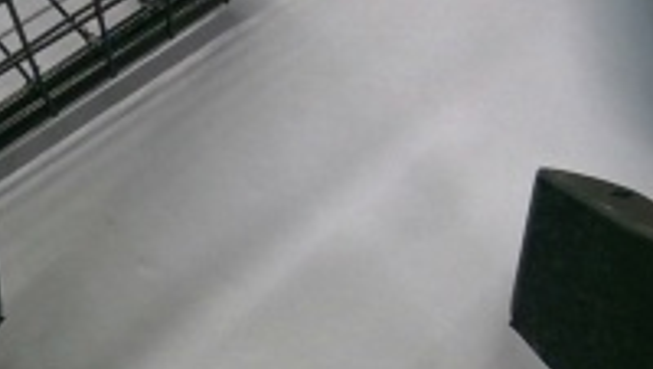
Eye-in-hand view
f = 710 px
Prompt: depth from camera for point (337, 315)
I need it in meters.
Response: Approx. 0.117 m.

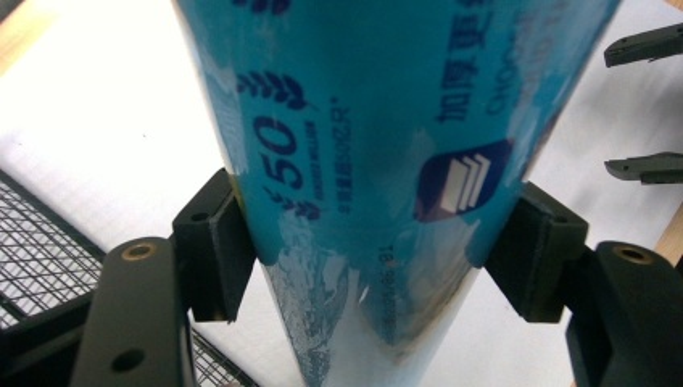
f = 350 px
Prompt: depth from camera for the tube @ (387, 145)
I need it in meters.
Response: Approx. 0.049 m.

